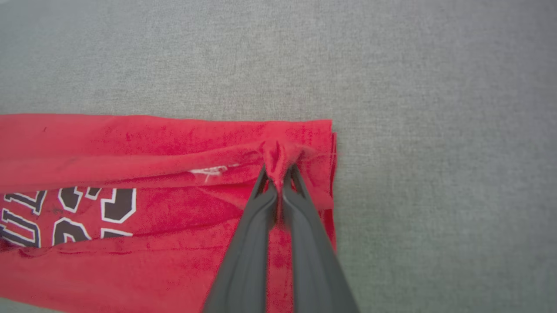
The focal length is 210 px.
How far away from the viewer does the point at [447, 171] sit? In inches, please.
about 5.1 inches

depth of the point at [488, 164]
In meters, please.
about 0.127 meters

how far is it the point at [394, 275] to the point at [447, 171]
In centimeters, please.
about 7.2 centimeters

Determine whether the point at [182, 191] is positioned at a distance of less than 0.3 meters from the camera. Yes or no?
yes

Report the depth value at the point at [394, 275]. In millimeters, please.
about 124 millimeters

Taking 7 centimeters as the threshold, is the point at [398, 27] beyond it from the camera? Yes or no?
yes

